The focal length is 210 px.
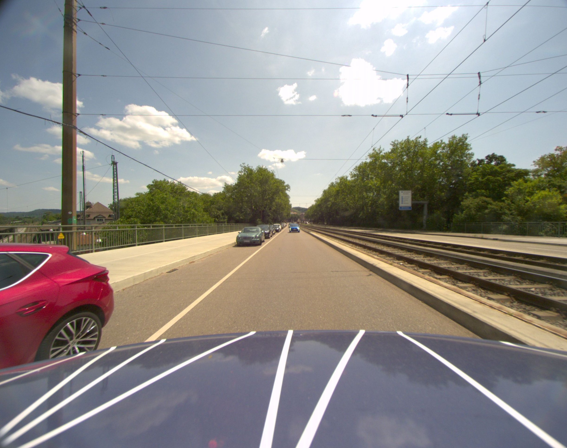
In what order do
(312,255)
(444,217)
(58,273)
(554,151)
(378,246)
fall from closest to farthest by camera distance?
1. (58,273)
2. (312,255)
3. (378,246)
4. (554,151)
5. (444,217)

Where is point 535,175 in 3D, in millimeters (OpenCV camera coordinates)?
(32915, -6357, 26531)

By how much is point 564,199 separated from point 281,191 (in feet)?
137

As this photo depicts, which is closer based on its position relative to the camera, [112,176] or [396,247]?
[396,247]

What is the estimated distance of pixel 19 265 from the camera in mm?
2211

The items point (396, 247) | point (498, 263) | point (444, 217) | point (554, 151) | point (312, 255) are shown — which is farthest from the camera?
point (444, 217)

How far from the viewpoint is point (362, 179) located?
168ft

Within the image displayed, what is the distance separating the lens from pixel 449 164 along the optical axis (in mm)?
32437

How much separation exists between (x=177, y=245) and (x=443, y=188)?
120 ft

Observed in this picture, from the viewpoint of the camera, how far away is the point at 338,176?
60216mm

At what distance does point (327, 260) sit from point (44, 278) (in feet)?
26.5

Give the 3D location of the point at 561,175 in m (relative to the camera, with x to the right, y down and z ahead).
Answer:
(33.01, -5.77, 23.97)

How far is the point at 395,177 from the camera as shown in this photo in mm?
35691

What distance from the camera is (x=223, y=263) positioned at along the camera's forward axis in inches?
358

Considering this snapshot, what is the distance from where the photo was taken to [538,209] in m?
18.6

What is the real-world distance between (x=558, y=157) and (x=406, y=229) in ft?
61.5

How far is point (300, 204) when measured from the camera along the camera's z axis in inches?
2554

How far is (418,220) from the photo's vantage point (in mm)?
35018

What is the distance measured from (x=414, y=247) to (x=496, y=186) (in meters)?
22.8

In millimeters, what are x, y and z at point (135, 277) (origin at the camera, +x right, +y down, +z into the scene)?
(-4122, 1494, 6050)

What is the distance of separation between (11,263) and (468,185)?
4437cm

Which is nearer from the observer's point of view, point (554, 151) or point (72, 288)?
point (72, 288)

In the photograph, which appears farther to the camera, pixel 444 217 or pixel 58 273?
pixel 444 217
